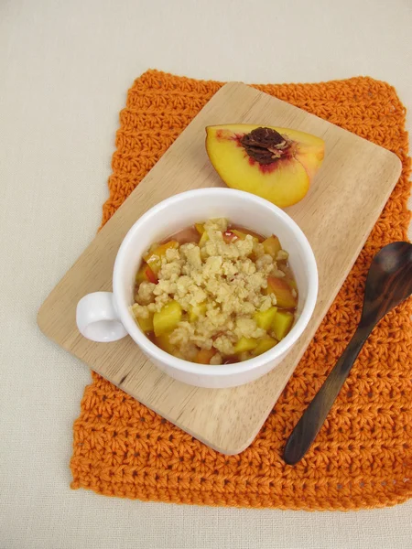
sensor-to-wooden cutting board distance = 474 millimetres.
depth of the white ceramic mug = 426 millimetres.
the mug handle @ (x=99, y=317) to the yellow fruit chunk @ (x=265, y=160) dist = 143 millimetres.
